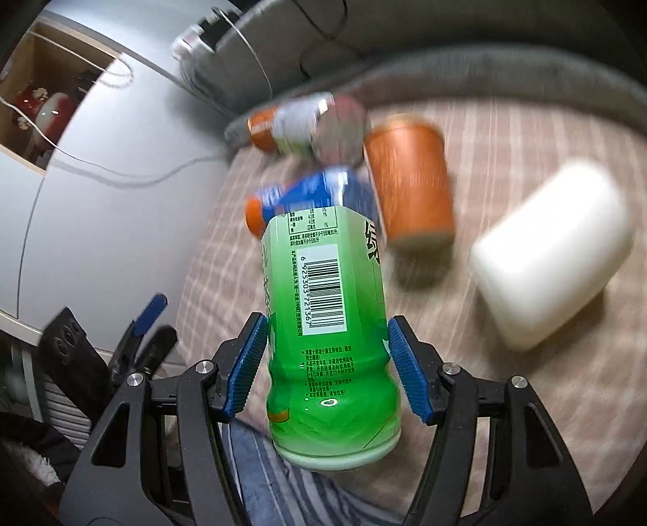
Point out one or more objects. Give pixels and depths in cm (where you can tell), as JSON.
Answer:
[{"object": "white cup", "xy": [554, 251]}, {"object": "checked blanket", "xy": [465, 337], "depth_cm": 14.5}, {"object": "green bottle-shaped cup", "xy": [327, 323], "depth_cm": 9.4}]

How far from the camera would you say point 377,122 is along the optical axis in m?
0.263

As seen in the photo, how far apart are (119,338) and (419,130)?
2.049 ft

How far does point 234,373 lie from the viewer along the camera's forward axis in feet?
0.238

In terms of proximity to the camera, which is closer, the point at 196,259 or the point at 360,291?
the point at 360,291

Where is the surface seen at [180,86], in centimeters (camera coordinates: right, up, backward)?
(-32.4, 37.9, -39.1)

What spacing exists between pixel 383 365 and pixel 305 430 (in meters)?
0.041

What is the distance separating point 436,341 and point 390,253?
0.273 feet

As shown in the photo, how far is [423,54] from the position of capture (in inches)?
7.45

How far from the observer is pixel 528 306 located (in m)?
0.081

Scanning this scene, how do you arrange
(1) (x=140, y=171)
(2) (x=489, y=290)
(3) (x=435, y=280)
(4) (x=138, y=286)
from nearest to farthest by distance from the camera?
(2) (x=489, y=290), (3) (x=435, y=280), (1) (x=140, y=171), (4) (x=138, y=286)

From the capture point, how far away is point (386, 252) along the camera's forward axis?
0.208 metres

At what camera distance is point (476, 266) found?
0.355 feet

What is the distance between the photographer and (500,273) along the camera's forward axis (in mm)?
92

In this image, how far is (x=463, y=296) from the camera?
0.157 metres

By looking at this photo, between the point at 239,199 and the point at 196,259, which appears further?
the point at 196,259

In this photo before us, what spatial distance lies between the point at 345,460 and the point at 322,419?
0.066 ft

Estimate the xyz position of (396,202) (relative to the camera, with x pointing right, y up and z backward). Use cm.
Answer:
(4.6, 3.4, -15.5)
